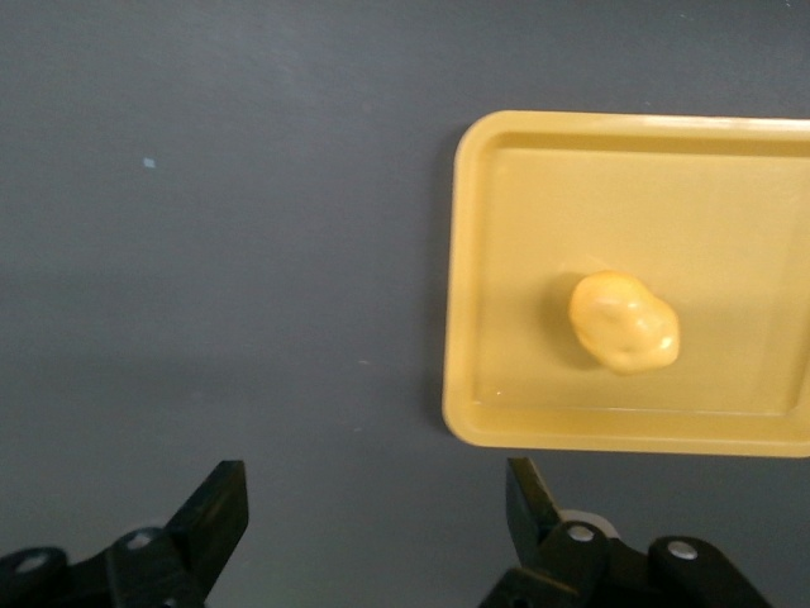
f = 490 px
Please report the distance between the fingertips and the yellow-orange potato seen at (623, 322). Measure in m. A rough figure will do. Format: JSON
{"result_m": 0.25}

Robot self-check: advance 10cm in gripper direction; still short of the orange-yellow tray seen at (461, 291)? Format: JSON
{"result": true}

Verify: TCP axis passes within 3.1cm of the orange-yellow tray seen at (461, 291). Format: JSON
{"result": false}

